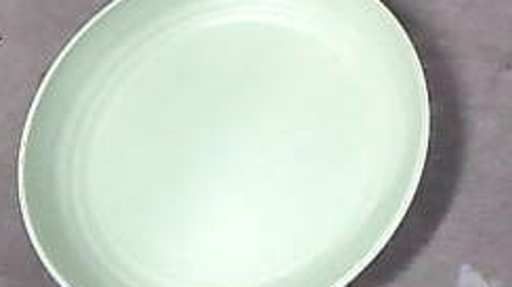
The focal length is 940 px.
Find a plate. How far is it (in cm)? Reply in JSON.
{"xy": [227, 143], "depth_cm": 45.6}
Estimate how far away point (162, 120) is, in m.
0.475
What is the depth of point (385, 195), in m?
0.401
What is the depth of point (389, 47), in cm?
43.0
